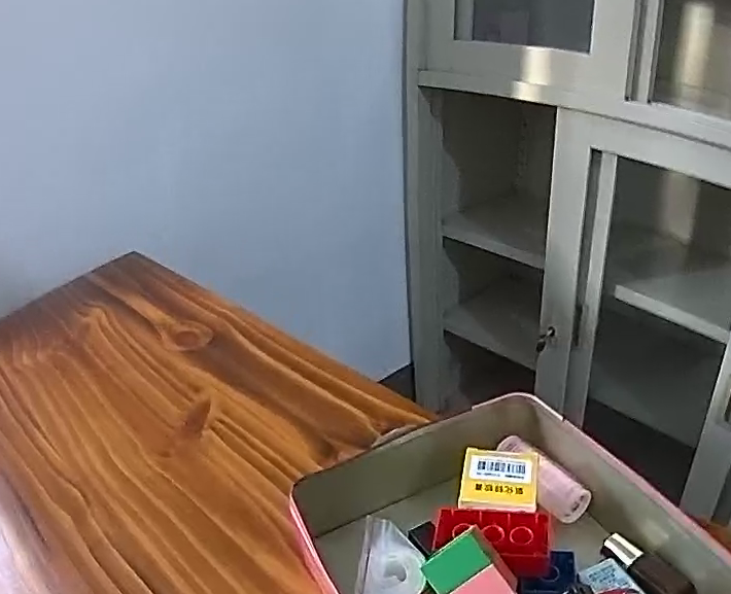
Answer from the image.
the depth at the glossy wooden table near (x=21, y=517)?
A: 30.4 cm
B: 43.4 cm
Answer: B
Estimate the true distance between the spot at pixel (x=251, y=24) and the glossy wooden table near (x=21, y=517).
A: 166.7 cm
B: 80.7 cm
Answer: B
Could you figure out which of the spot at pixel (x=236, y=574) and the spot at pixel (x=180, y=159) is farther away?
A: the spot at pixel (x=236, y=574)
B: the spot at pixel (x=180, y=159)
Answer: B
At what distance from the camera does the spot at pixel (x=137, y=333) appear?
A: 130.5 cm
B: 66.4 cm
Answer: B
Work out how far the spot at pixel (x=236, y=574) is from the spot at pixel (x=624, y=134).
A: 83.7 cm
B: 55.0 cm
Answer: A
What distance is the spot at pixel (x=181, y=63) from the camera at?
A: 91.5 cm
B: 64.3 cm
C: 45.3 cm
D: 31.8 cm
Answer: A
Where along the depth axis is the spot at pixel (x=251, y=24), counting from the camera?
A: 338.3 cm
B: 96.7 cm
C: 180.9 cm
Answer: B
